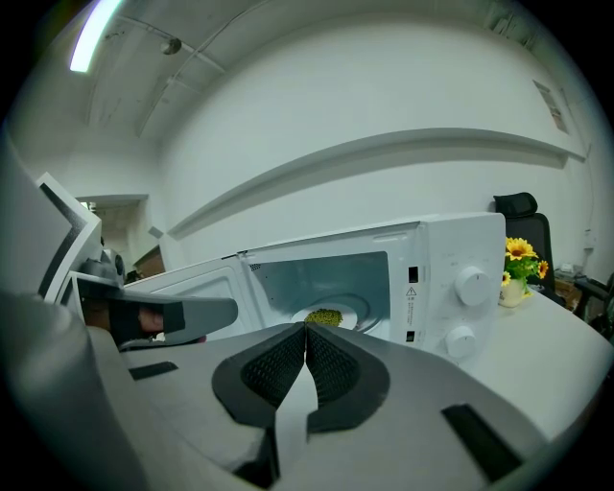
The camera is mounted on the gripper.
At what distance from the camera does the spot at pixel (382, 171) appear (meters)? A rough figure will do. 0.78 meters
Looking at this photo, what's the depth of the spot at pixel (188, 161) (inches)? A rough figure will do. 46 inches
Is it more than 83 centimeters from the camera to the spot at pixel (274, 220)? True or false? true
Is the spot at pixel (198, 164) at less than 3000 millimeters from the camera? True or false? true
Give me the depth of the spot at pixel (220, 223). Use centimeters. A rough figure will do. 129 centimeters
